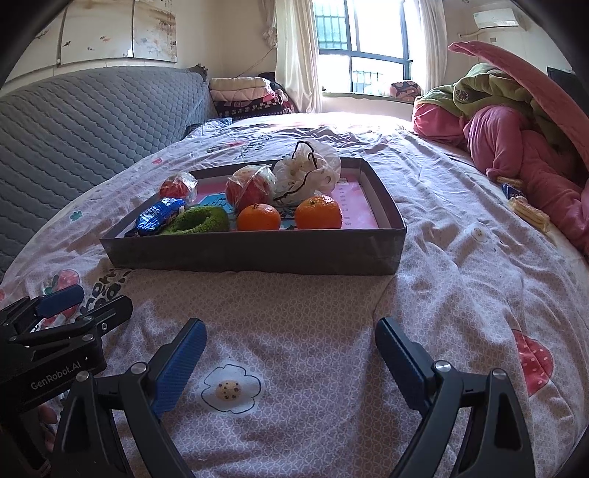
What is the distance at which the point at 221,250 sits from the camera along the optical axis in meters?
0.166

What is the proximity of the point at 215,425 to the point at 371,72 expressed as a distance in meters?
3.922

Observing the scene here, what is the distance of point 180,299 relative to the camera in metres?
0.153

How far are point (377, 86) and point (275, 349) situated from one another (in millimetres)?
3600

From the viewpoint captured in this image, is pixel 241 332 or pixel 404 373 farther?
pixel 241 332

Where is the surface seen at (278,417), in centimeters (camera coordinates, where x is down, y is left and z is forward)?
(7.9, 0.7, 9.1)

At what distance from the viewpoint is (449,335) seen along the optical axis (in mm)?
107

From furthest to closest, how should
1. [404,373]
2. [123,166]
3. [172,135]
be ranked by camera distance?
[172,135]
[123,166]
[404,373]

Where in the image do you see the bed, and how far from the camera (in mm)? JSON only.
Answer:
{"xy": [295, 331], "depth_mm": 129}

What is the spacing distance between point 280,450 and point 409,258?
6.48 inches

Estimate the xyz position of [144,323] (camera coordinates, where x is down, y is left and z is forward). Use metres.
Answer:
(0.048, 0.109, 0.136)

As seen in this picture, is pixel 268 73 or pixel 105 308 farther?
pixel 268 73

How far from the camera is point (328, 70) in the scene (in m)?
2.413

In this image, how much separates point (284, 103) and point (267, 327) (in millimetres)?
2187

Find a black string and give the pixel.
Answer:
[313,157]

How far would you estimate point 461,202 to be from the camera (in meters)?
0.265

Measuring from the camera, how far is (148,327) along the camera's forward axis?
0.438ft

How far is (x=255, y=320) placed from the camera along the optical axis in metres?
0.137

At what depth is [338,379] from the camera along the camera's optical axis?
0.104 metres
